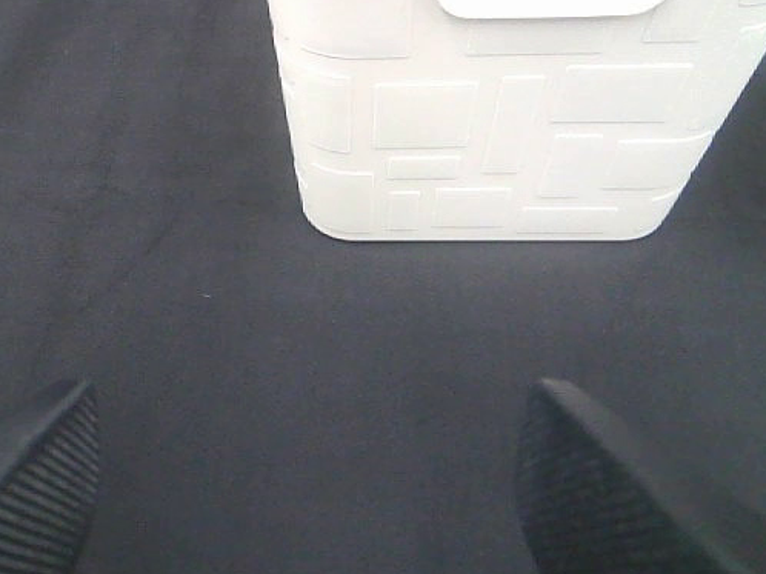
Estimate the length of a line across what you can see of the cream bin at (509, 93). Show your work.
Physical span ≈ 22.3 cm
Opposite edges: (279, 66), (757, 66)
Span in pixels = 757 - 279 = 478 px
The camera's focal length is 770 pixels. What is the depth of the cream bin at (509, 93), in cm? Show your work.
Depth = focal length × physical span / span in pixels = 770 × 22.3 / 478 = 35.9 cm
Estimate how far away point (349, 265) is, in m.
0.473
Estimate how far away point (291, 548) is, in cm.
36.1
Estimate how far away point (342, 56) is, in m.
0.352
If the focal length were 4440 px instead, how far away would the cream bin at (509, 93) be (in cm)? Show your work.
Depth = focal length × physical span / span in pixels = 4440 × 22.3 / 478 = 207.1 cm
